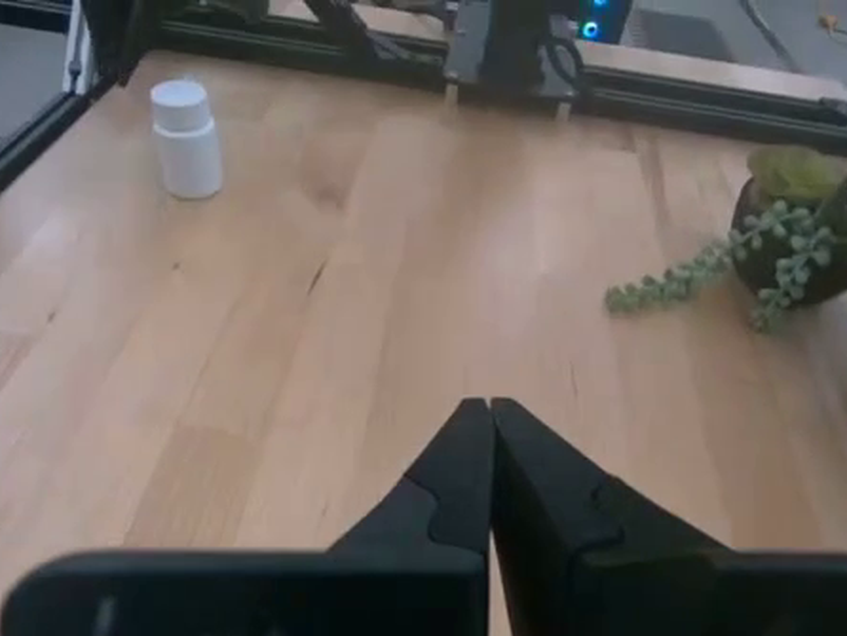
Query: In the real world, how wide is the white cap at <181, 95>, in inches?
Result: I'd put it at 1.3 inches.
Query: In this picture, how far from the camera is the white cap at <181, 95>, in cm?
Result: I'd say 39.8 centimetres.
